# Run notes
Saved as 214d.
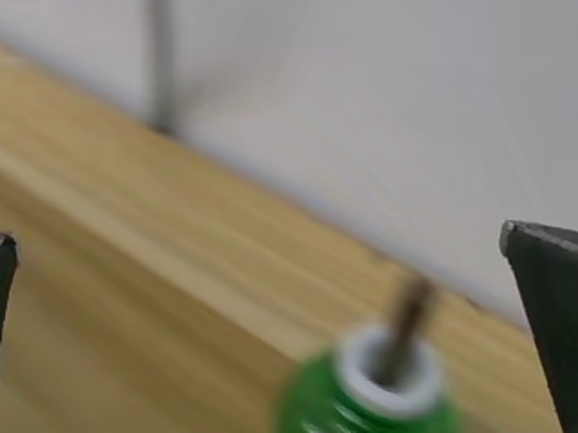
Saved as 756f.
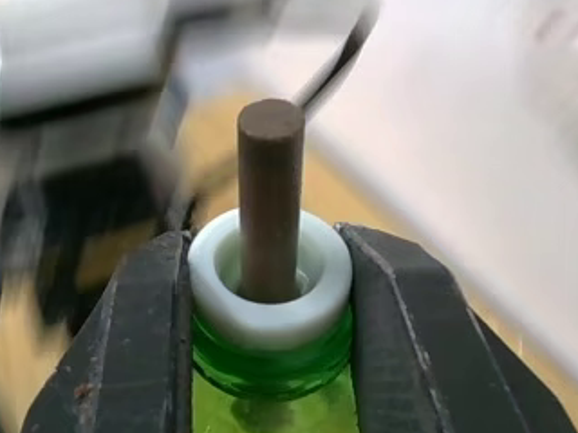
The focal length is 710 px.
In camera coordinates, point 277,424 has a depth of 0.095 metres.
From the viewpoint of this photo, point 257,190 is 0.081 metres away.
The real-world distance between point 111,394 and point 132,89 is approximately 0.105 metres.
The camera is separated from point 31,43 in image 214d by 0.333 metres.
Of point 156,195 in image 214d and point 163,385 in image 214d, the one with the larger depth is point 156,195 in image 214d.
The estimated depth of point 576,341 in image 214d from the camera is 0.088 metres.
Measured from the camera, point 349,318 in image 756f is 0.091 metres away.
